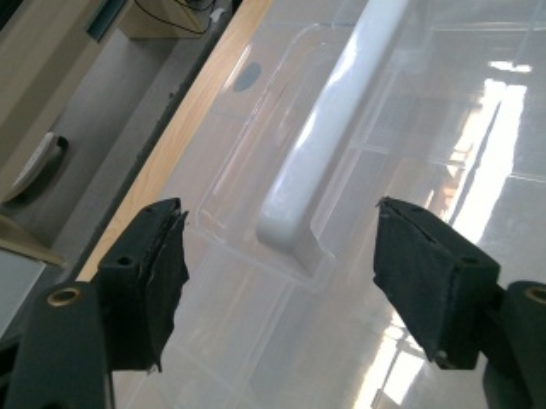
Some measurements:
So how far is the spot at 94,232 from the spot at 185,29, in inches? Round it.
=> Approximately 38 in
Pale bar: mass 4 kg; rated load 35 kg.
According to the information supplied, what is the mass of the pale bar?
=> The mass of the pale bar is given as 4 kg.
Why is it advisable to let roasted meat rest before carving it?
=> Resting allows the meat to retain more of its juices when it is carved.
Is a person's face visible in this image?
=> No, there is no face visible in this image.
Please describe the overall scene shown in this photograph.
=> The photograph looks down past two dark gripper fingers at a translucent plastic surface with a long, pale, rounded bar set over a recess. Bright reflections appear on the glossy plastic at the right. At the left, a light wooden edge borders a view down to a grey floor, with a black cable near the top.
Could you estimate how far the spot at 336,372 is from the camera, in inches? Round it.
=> Approximately 11 in
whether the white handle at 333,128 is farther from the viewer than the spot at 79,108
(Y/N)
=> N
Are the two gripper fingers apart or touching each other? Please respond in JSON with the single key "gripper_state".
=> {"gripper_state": "apart"}
